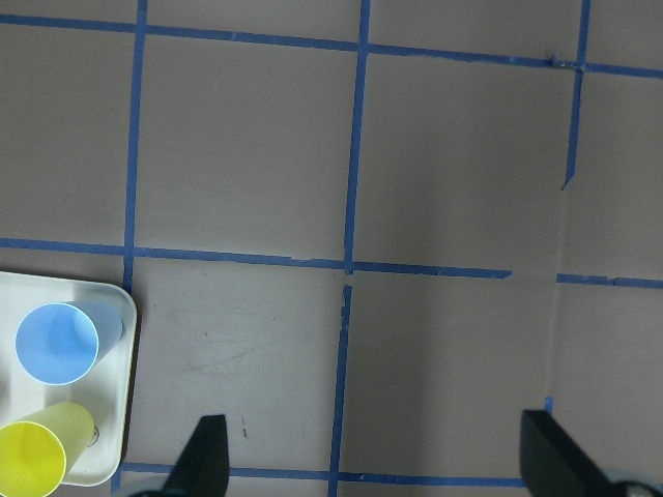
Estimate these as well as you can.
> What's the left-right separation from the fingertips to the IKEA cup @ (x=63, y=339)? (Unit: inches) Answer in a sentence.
The arm's lateral step to align the jaws with the IKEA cup @ (x=63, y=339) is 11.0 in to the left.
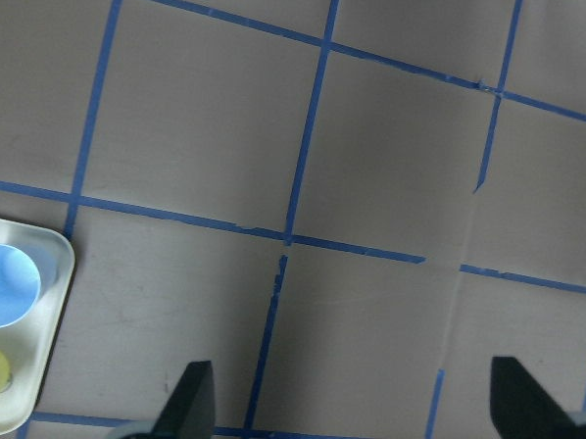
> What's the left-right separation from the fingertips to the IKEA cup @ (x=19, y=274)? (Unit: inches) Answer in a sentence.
The arm's lateral step to align the jaws with the IKEA cup @ (x=19, y=274) is 12.3 in to the left.
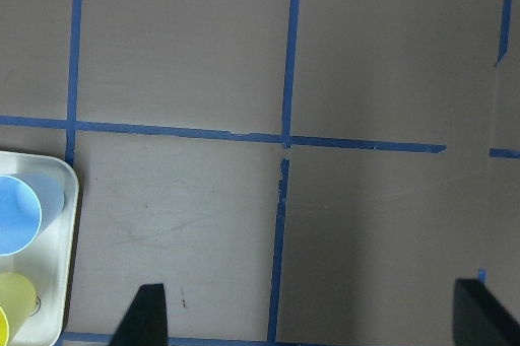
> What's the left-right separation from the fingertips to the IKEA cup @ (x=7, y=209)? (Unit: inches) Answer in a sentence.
The arm's lateral step to align the jaws with the IKEA cup @ (x=7, y=209) is 10.8 in to the left.
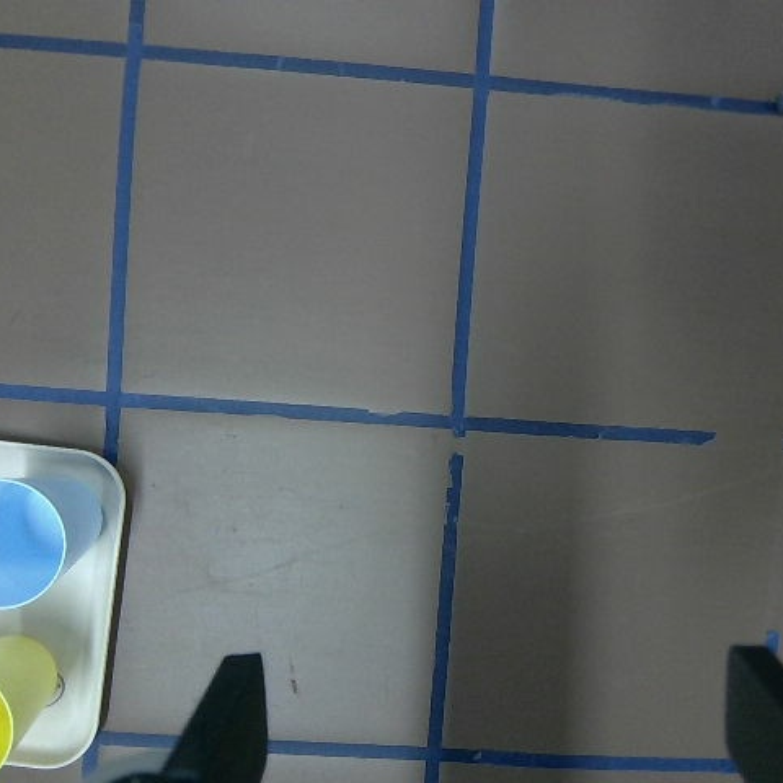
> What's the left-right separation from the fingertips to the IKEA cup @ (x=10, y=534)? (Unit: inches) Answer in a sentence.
The arm's lateral step to align the jaws with the IKEA cup @ (x=10, y=534) is 10.8 in to the left.
